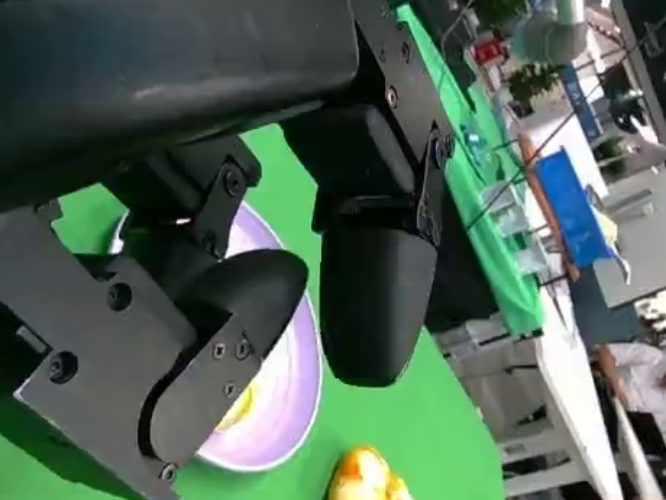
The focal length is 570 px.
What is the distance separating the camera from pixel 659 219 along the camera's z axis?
1.301m

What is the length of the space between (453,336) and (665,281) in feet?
1.674

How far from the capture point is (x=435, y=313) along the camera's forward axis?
1052 mm

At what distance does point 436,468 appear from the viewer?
1.976 feet

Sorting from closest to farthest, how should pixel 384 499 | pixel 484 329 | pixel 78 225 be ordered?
pixel 78 225
pixel 384 499
pixel 484 329

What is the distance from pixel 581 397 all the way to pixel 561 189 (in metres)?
0.613

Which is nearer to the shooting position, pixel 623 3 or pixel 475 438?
pixel 475 438

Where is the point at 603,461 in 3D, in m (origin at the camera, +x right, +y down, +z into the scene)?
(0.701, 0.552, 1.438)

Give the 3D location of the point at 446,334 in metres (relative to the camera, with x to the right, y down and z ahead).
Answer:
(0.211, 0.156, 1.050)

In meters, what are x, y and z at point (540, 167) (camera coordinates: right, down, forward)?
(0.386, -0.154, 1.035)

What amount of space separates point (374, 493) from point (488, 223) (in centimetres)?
64.7

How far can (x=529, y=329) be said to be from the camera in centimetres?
100.7

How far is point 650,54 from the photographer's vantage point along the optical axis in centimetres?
449.9

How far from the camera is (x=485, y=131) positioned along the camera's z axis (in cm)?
126.0

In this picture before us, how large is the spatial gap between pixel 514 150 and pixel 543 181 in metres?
0.352

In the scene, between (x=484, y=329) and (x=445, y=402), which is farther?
(x=484, y=329)

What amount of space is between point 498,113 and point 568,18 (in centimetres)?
29.9

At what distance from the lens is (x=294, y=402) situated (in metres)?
0.423

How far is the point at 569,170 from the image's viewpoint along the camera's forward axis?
3.335ft

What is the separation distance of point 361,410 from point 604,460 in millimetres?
1210

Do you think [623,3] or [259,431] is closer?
[259,431]

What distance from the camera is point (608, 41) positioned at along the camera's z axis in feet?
14.979

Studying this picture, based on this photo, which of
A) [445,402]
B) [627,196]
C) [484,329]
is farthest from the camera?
[627,196]
